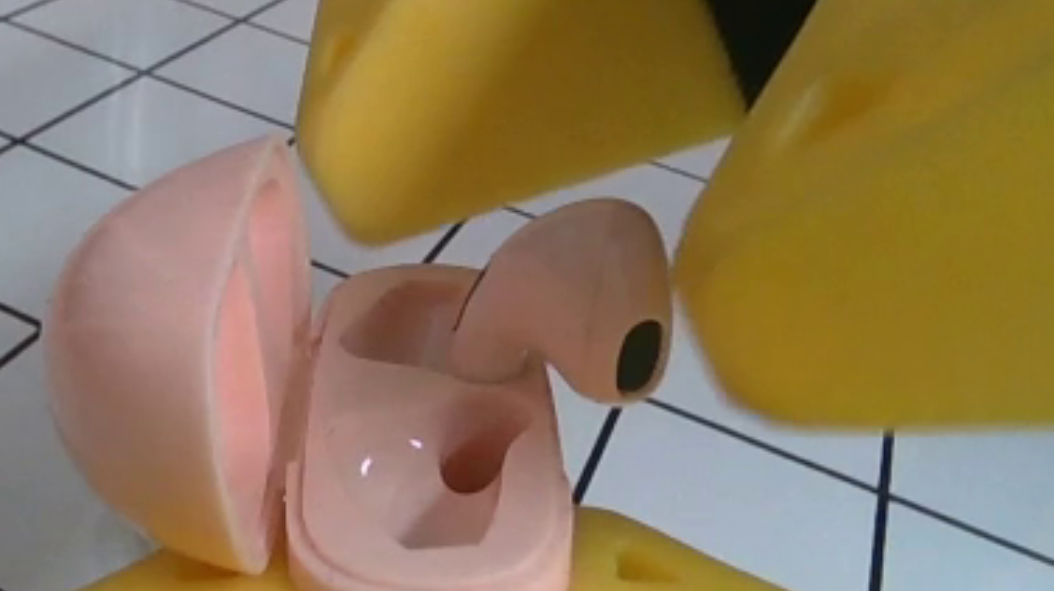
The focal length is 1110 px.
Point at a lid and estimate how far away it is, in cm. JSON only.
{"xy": [180, 315], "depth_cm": 7.6}
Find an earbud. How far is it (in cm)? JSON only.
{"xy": [573, 292], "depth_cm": 9.3}
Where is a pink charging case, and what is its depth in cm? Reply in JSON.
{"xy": [228, 421], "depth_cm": 7.6}
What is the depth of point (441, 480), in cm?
8.8
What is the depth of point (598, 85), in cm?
12.9
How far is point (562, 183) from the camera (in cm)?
12.8
